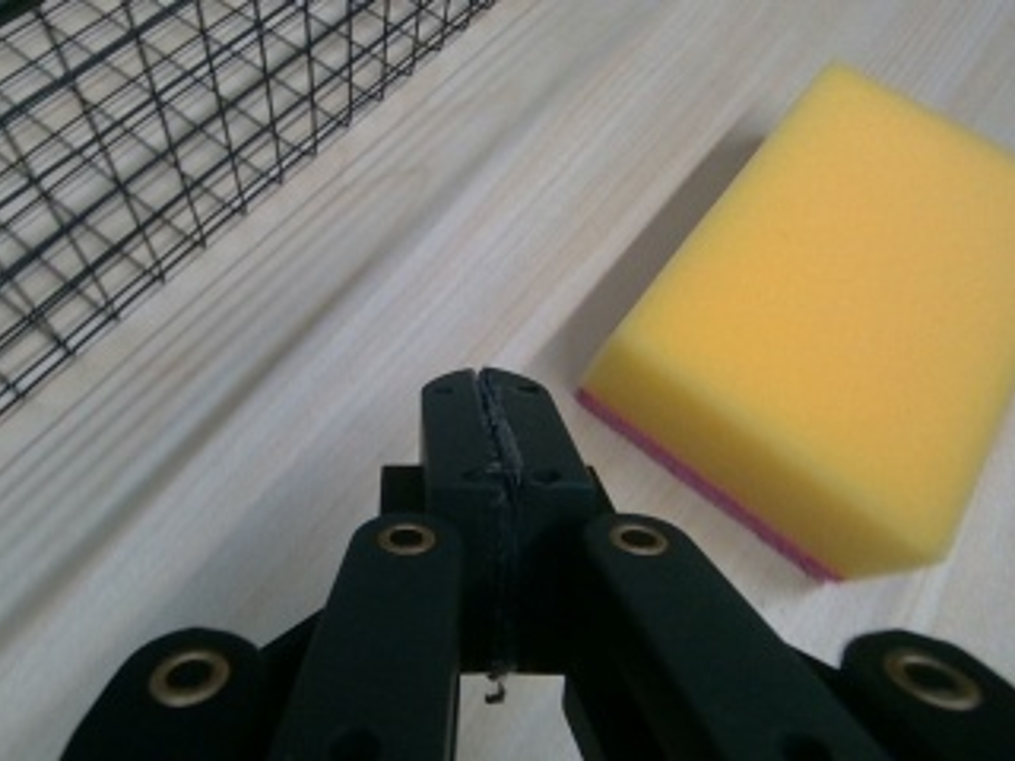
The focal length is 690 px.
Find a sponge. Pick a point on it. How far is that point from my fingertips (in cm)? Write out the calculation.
Where the fingertips would meet: at (477, 426), depth ≈ 11.4 cm
Sponge: at (838, 318), depth ≈ 13.9 cm
Forward = object depth - fingertip depth = 13.9 - 11.4 = 2.5 cm
Right of the fingertips ≈ 7.6 cm
Down from the fingertips ≈ -2.0 cm
Total distance = √(forward² + right² + down²) = √(2.5² + 7.6² + (-2.0)²) = 8.2 cm
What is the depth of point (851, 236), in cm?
14.8
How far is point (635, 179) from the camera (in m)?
0.190
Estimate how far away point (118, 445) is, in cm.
15.0
